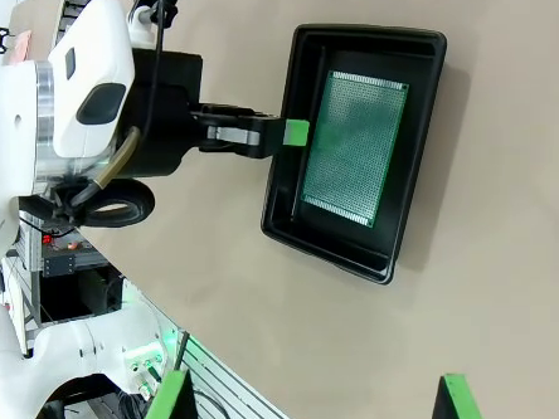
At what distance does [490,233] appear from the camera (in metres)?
0.296

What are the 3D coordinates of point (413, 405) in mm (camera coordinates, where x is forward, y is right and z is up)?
(338, 111, -162)

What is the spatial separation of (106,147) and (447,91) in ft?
0.798

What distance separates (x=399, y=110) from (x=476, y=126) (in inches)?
2.57

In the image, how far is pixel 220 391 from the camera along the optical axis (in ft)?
2.479

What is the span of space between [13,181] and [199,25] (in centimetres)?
37.2

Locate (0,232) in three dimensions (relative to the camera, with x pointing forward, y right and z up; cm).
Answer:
(25.8, -18.4, -1.0)

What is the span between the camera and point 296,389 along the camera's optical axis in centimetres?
43.2

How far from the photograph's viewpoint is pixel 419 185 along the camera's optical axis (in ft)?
1.102

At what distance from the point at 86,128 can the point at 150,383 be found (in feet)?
2.452

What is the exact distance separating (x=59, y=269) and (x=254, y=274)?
1676 mm

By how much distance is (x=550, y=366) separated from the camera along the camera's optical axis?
0.260 meters

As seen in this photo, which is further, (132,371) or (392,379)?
(132,371)

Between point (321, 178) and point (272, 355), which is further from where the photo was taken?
point (272, 355)

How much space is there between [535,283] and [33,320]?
7.380ft

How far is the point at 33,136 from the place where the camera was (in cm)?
23.0

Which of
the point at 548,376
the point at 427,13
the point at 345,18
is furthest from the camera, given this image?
the point at 345,18

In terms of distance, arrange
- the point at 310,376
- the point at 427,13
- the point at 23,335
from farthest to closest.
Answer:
the point at 23,335, the point at 310,376, the point at 427,13

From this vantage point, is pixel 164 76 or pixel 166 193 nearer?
pixel 164 76

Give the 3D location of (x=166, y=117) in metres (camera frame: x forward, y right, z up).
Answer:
(0.280, -0.072, 0.059)

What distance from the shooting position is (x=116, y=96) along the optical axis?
0.756ft

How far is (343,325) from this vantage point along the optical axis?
0.391 meters

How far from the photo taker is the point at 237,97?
484 millimetres
